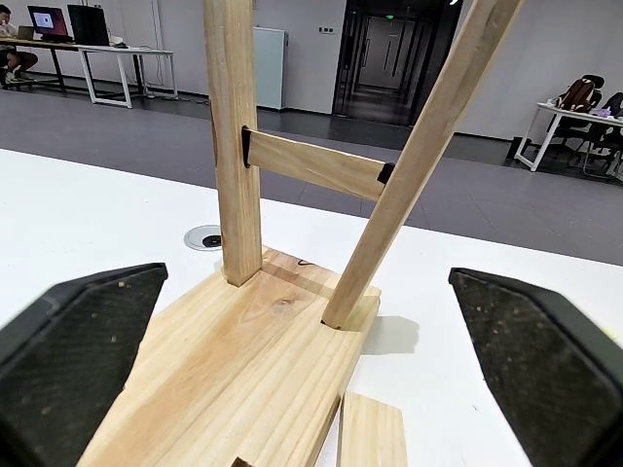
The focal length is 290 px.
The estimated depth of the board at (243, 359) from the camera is 193 millimeters.
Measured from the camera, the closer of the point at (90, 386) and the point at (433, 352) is the point at (90, 386).
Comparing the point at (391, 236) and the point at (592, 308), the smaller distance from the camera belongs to the point at (391, 236).
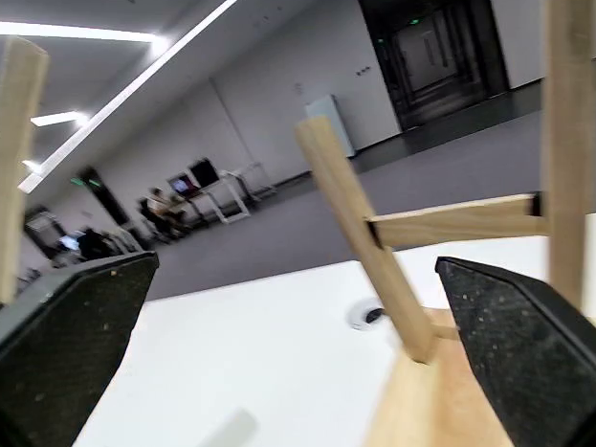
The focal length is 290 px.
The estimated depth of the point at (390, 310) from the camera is 244 millimeters.
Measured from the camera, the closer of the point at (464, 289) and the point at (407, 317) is the point at (464, 289).
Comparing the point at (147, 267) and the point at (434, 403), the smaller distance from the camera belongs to the point at (147, 267).
